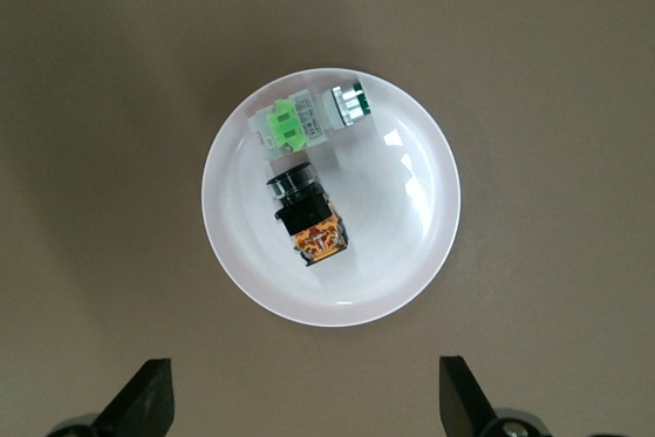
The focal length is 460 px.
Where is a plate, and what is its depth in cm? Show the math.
Pixel: (402, 222)
Edges: (202, 197), (461, 197)
Size in the image = 461 - 202 = 259 px
Actual size ≈ 18.6 cm
Distance from the camera = focal length × actual size / size in the image = 460 × 18.6 / 259 = 33.0 cm
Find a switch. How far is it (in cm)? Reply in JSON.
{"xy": [309, 120], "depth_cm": 30.4}
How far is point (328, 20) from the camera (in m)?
0.324
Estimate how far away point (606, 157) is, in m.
0.317
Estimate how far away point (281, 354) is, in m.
0.356
